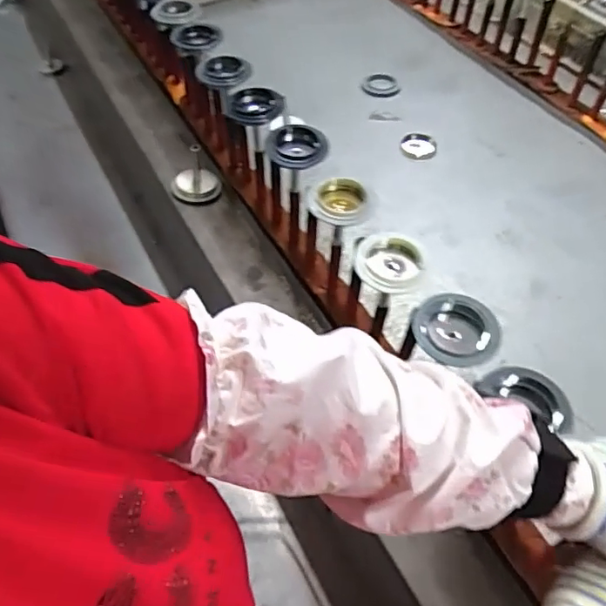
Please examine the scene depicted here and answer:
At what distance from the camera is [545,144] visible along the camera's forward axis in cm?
100.0

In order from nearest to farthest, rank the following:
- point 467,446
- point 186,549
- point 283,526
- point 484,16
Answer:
point 186,549, point 467,446, point 283,526, point 484,16

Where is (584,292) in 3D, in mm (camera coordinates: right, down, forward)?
(411, -16, 800)

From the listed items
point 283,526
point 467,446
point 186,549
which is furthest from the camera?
point 283,526

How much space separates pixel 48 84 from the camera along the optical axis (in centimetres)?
143.6

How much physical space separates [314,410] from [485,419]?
10.7 centimetres

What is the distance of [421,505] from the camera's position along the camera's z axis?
1.094ft

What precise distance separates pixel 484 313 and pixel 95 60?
109.7 cm

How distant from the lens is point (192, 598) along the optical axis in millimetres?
272

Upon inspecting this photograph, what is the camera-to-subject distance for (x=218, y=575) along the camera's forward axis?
0.287m

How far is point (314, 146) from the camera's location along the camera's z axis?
27.92 inches

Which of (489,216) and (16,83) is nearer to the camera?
(489,216)

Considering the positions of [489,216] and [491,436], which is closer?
[491,436]

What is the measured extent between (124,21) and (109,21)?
3.4 centimetres

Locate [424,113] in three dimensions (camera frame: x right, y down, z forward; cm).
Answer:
(24.0, -37.4, 108.2)

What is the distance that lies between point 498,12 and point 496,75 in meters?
0.217

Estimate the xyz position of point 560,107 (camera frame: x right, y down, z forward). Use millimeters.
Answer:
(493, -374, 1050)

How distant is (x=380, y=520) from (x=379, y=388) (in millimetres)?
87

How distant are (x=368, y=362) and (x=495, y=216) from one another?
637 millimetres

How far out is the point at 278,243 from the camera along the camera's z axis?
839 mm

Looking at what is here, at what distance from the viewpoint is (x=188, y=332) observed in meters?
0.302

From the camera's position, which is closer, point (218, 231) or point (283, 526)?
point (283, 526)

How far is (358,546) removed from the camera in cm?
69.1
